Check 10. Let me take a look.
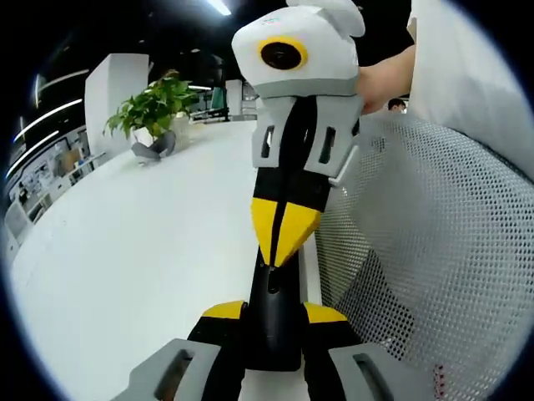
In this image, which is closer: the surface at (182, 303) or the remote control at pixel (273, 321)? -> The remote control at pixel (273, 321).
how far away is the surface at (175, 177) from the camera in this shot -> About 33.4 cm.
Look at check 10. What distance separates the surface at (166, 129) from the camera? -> About 47.2 cm.
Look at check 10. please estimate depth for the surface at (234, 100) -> About 469.4 cm.
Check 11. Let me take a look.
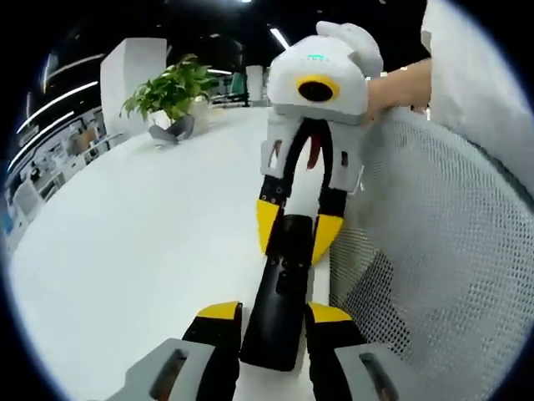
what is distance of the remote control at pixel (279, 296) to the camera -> About 11.8 cm.
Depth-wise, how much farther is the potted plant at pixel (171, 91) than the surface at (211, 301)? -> About 27.2 cm.
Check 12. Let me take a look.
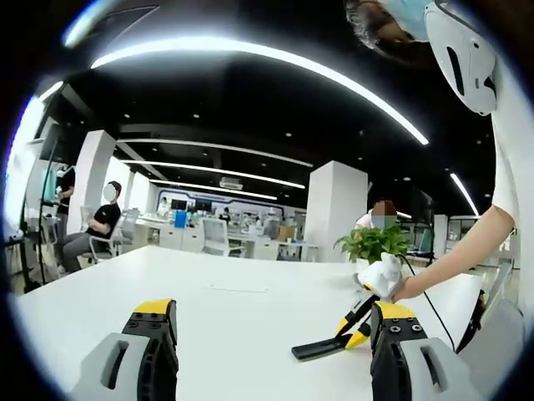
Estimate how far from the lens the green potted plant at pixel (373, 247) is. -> About 69.2 cm.
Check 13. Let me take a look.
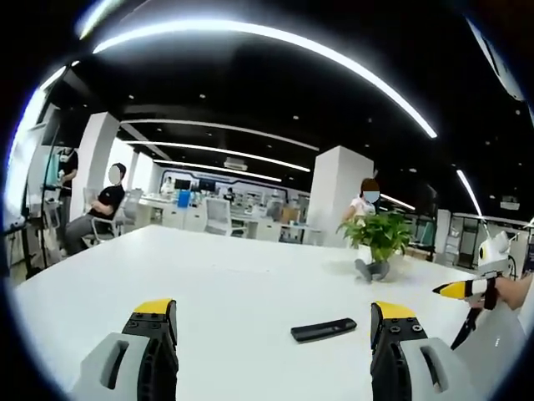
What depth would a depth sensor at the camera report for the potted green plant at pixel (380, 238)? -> About 67.7 cm.
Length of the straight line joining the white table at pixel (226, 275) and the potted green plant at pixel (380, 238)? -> About 63.8 cm.
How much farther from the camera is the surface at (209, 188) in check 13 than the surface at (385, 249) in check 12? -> 414.7 cm.
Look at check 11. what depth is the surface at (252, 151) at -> About 38.6 cm.
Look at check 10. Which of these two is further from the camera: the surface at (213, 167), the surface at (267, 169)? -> The surface at (213, 167).
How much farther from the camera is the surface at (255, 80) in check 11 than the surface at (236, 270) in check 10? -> 407.4 cm.
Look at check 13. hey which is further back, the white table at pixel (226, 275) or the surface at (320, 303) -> The white table at pixel (226, 275).
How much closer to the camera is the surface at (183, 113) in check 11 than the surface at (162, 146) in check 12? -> 276.1 cm.
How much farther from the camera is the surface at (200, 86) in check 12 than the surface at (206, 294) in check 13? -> 124.7 cm.
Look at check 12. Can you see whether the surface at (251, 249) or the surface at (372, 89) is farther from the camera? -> The surface at (251, 249).
